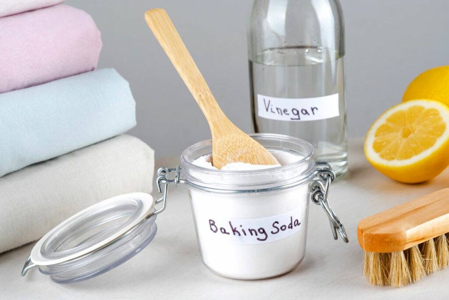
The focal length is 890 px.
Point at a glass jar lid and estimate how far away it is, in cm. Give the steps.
Position in the image: (96, 238)
Opposite edges: (22, 273), (153, 210)
Size in the image = sqrt((153 - 22)**2 + (273 - 210)**2) = 145 px
Real size ~ 10.0 cm
Depth = focal length * real size / size in the image = 890 * 10.0 / 145 = 61.4 cm
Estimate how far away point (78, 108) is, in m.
0.712
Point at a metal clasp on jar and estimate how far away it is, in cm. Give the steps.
Position in the image: (322, 197)
Opposite edges: (317, 162), (337, 239)
Size in the image = sqrt((337 - 317)**2 + (239 - 162)**2) = 80 px
Real size ~ 5.4 cm
Depth = focal length * real size / size in the image = 890 * 5.4 / 80 = 60.1 cm
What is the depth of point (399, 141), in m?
0.750
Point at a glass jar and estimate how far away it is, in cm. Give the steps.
Position in the image: (221, 219)
Opposite edges: (30, 253), (326, 192)
Size in the image = sqrt((326 - 30)**2 + (253 - 192)**2) = 302 px
Real size ~ 20.3 cm
Depth = focal length * real size / size in the image = 890 * 20.3 / 302 = 59.8 cm
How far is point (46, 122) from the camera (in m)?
0.688
